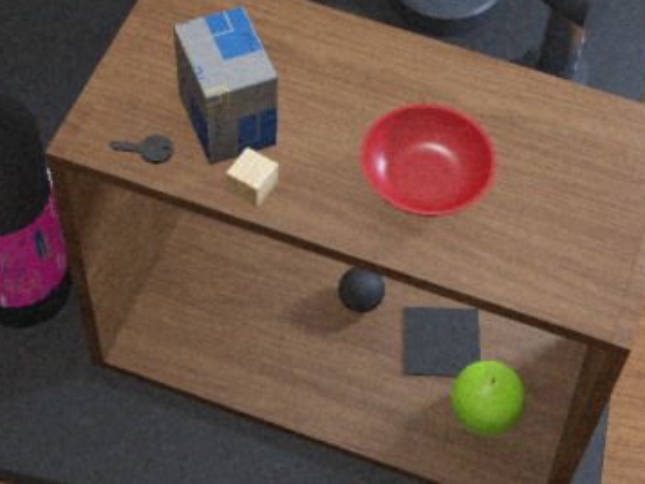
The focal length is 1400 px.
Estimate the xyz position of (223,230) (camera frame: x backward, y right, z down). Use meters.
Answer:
(-1.325, -0.094, -0.011)

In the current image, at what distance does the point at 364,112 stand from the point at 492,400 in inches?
11.87

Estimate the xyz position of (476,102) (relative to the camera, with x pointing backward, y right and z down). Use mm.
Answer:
(-1022, 113, -103)

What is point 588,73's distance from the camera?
141.7 cm

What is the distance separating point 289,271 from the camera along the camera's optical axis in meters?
1.303

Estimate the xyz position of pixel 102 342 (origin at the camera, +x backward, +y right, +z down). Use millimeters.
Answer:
(-1222, -190, 86)

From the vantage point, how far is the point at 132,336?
4.143ft

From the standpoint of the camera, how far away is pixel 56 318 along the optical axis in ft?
4.216

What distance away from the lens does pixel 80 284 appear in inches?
44.78

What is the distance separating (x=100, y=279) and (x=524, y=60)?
0.516m

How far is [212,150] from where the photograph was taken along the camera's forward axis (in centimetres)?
97.0

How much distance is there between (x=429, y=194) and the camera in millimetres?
973

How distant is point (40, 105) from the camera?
141.2cm

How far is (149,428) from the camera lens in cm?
123.1
